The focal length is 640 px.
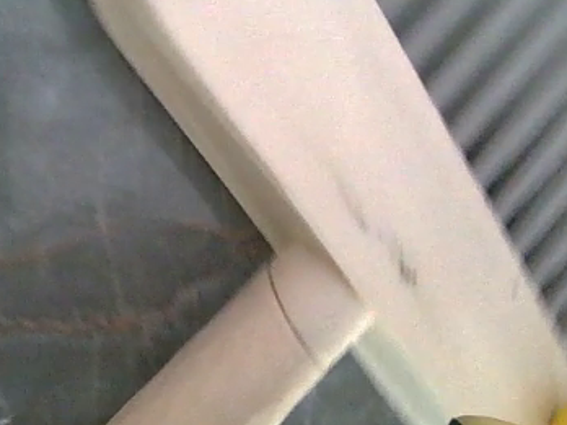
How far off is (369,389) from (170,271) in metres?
0.055

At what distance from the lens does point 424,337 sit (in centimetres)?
11.9

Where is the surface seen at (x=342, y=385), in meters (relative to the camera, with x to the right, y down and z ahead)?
(0.012, 0.036, 0.137)

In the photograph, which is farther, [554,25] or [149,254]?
[554,25]

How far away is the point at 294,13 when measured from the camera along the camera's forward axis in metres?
0.096

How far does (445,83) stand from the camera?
0.449 feet

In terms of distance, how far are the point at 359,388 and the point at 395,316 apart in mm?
32

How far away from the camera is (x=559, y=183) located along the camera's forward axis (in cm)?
16.0

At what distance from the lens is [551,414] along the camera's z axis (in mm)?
146

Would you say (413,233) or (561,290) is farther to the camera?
(561,290)

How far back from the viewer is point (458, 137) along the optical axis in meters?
0.141

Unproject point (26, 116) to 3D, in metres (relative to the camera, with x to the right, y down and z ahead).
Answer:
(-0.039, -0.015, 0.095)

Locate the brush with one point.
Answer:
(310, 148)

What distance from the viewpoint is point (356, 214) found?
10.6cm

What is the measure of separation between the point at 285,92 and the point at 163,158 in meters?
0.025

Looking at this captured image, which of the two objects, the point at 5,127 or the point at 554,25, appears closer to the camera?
the point at 5,127

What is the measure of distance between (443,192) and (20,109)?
0.238 ft

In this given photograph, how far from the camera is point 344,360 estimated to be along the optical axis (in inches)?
5.35
